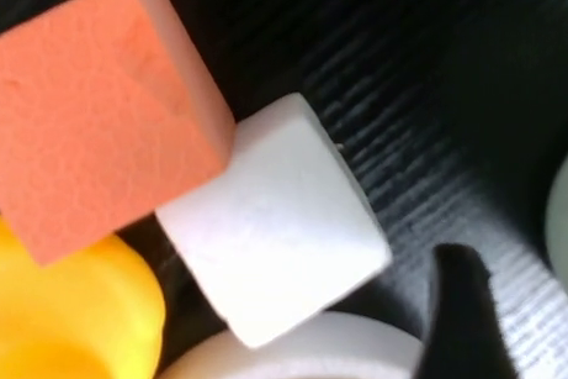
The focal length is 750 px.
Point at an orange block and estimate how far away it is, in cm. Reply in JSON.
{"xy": [88, 116], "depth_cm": 12.7}
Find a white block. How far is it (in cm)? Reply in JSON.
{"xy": [276, 238], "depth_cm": 14.2}
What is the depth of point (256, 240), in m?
0.142
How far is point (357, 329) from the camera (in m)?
0.171
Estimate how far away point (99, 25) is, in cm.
12.4
